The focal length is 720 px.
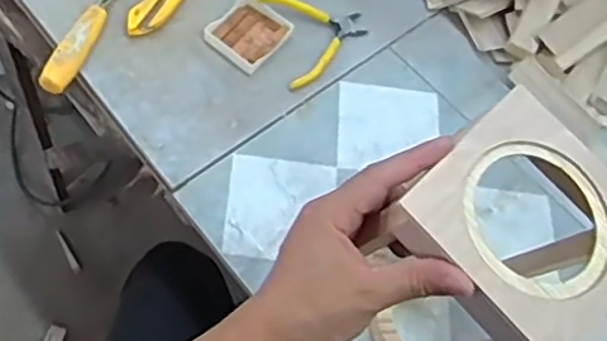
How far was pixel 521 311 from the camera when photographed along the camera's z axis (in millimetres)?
435

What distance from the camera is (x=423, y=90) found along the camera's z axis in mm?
798

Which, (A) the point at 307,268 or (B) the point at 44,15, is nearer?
(A) the point at 307,268

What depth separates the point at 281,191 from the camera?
0.720 meters

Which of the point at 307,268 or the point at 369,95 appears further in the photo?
the point at 369,95

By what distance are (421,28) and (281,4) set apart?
0.165 meters

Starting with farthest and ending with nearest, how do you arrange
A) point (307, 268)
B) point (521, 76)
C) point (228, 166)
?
point (521, 76) > point (228, 166) > point (307, 268)

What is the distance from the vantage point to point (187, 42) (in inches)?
30.46

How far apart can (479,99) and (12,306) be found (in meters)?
0.945

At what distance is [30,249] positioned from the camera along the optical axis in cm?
133.2

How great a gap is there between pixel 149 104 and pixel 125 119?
3.0 centimetres

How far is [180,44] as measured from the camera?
30.39 inches

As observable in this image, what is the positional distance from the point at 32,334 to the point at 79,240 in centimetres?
19.1

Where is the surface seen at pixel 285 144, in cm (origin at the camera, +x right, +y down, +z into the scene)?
(-2.0, -2.7, 74.2)

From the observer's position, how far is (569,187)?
0.487 metres

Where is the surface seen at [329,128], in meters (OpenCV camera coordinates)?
(0.025, -0.045, 0.760)

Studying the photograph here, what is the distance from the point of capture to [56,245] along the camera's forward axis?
4.421 ft

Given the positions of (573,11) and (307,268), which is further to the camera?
(573,11)

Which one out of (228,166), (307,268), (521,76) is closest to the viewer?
(307,268)

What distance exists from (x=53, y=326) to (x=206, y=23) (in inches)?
29.42

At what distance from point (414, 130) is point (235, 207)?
8.16 inches

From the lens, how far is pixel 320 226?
452 millimetres

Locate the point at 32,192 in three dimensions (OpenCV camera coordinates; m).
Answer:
(-0.536, 0.046, 1.382)
